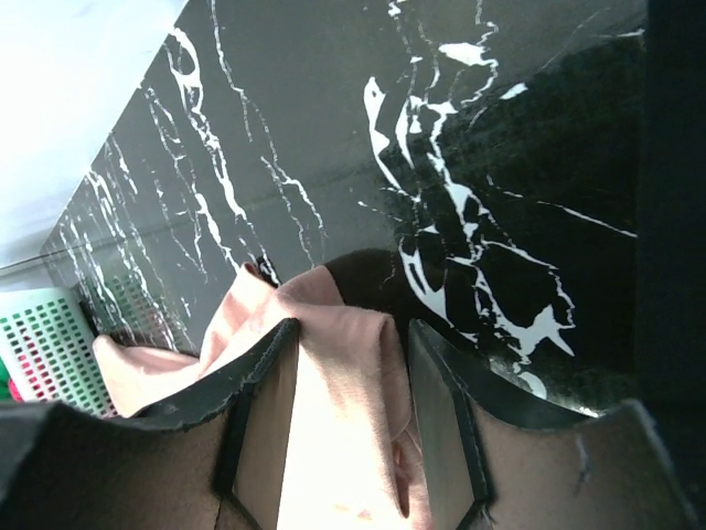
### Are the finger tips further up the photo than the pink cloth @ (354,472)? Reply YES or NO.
YES

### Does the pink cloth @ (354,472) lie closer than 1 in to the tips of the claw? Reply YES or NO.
NO

